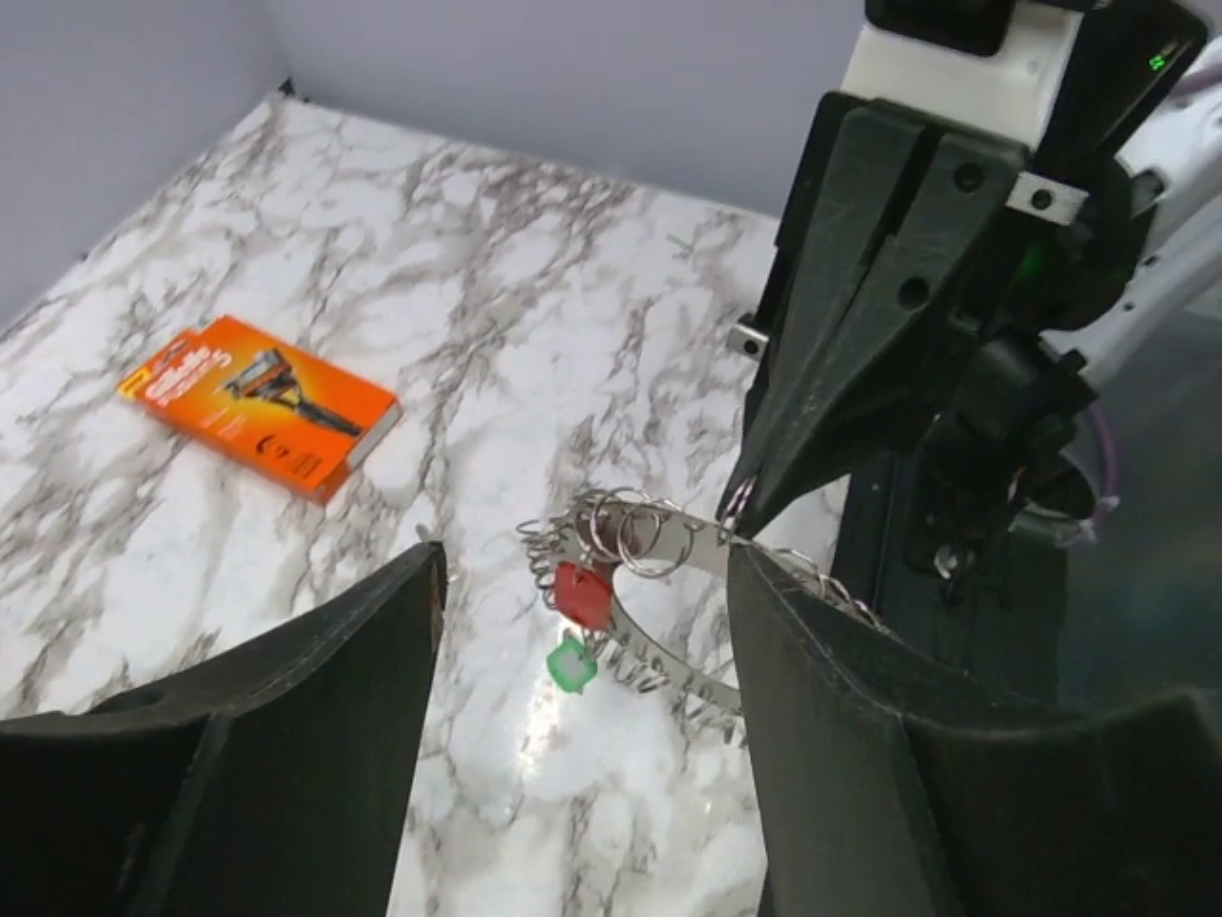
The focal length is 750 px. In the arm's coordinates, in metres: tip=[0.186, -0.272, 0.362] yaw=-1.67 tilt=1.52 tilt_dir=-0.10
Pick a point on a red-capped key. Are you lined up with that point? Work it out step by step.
Red-capped key: at (583, 593)
Going straight down, the gripper lands at: (586, 860)
Gap right in the image ≈ -0.001 m
Gap up in the image ≈ 0.026 m
Image right, in the arm's axes = (cos(yaw), sin(yaw)) = (cos(-1.67), sin(-1.67)) = (-0.099, -0.995)
Image up, in the arm's axes = (-sin(yaw), cos(yaw)) = (0.995, -0.099)
Move = gap right × image right + gap up × image up = -0.001 × (-0.099, -0.995) + 0.026 × (0.995, -0.099) = (0.026, -0.002) m
Target = tip + move = (0.186, -0.272) + (0.026, -0.002) = (0.212, -0.274) m
Distance to move = √(0.026² + (-0.002)²) = 0.026 m
Lined up (within 0.02 m)? 0.026 ≥ 0.02, so no
